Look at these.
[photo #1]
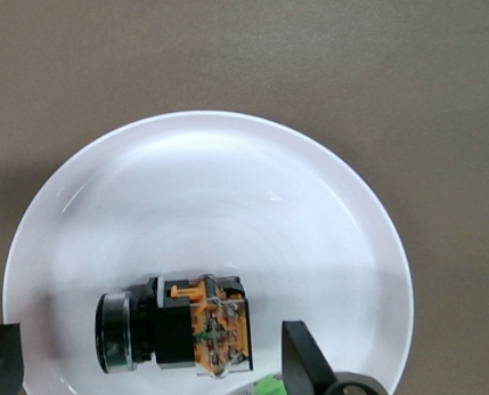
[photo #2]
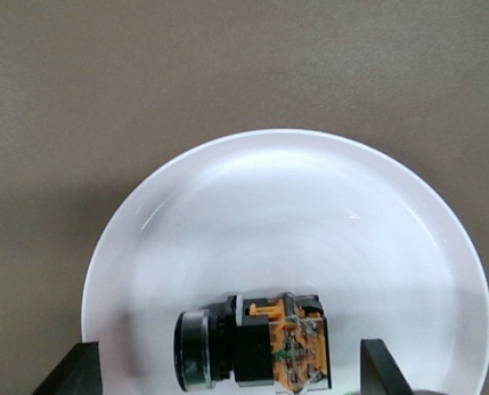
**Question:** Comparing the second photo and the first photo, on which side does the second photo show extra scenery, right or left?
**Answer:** Left.

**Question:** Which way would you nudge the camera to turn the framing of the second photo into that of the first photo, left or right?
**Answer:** Right.

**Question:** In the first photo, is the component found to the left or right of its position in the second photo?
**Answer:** Left.

